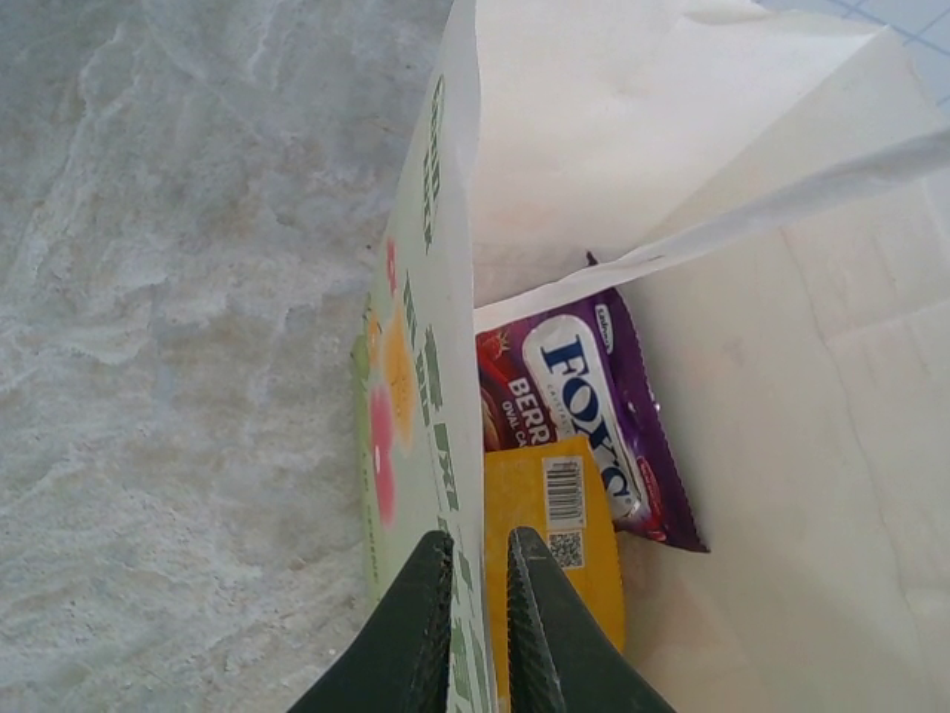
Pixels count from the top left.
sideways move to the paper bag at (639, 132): Right by 49 mm.
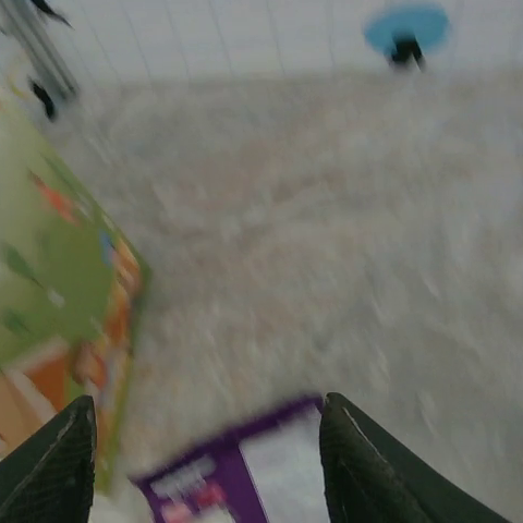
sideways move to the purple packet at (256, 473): Right by 29 mm.
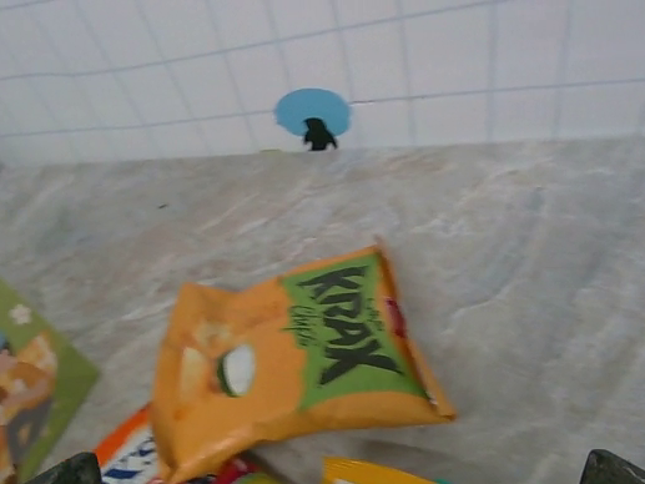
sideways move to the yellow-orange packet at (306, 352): Left by 19 mm.
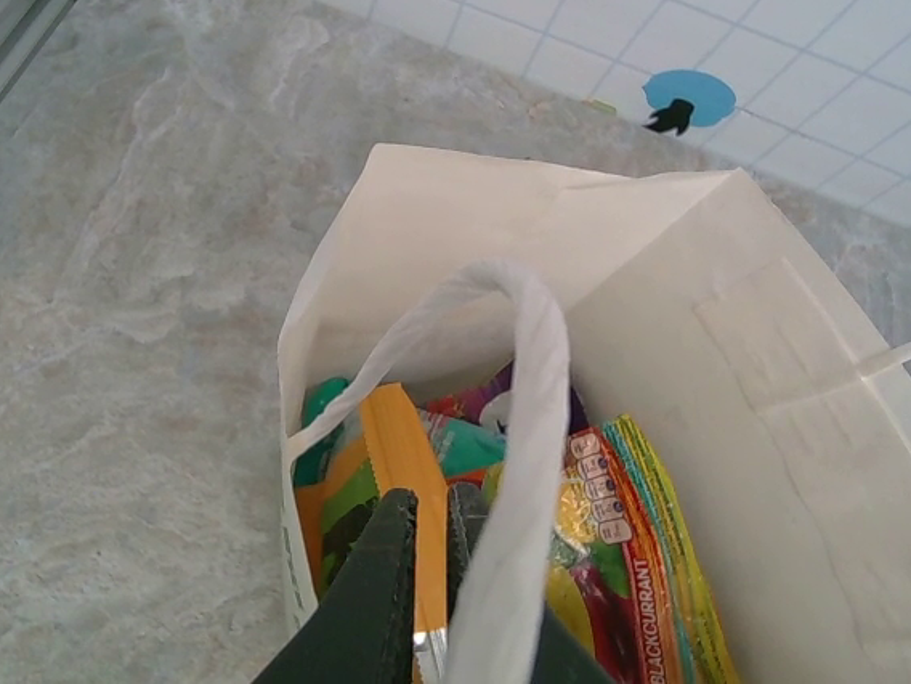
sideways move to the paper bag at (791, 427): Right by 118 mm.
